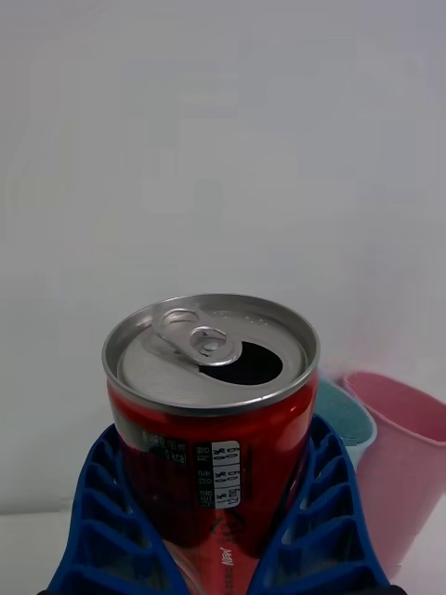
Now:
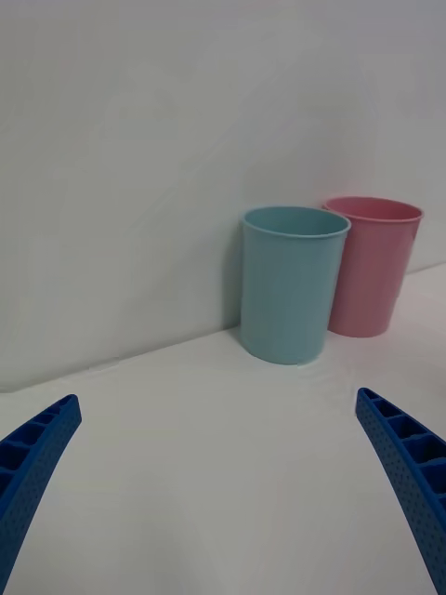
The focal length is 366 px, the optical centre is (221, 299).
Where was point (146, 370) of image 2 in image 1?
[23, 558]
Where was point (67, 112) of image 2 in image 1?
[29, 188]
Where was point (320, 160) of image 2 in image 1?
[349, 325]
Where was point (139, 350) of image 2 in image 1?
[36, 511]
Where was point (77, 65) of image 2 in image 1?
[62, 138]
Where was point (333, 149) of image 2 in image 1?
[368, 316]
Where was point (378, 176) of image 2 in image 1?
[416, 359]
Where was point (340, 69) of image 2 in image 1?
[397, 231]
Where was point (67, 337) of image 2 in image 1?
out of view
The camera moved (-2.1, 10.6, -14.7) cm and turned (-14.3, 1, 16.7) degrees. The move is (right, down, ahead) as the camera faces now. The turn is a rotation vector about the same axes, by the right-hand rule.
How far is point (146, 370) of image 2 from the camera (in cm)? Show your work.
Same point in image 1: (23, 558)
Lens distortion: small
With the camera's turn undone = (23, 558) rotated by (14.3, -1, -16.7) degrees = (103, 480)
Parallax in y = 480 - 370 = 110 px
Pixels from centre = 480 - 299 = 181 px
Depth = (focal length * move down - pixels from centre * move ahead) / parallax = (366 * 10.6 - 181 * (-14.7)) / 110 = (3879.6 - (-2660.7)) / 110 = 6540.3 / 110 = 59.5 cm
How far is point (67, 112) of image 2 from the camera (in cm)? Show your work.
Same point in image 1: (29, 188)
Lens distortion: small
With the camera's turn undone = (29, 188) rotated by (14.3, -1, -16.7) degrees = (-38, 148)
Parallax in x = -38 - 67 = -105 px
Pixels from centre = -38 - 221 = -259 px
Depth = (focal length * move right - pixels from centre * move ahead) / parallax = (366 * (-2.1) - (-259) * (-14.7)) / (-105) = (-768.6 - 3807.3) / (-105) = -4575.9 / (-105) = 43.6 cm
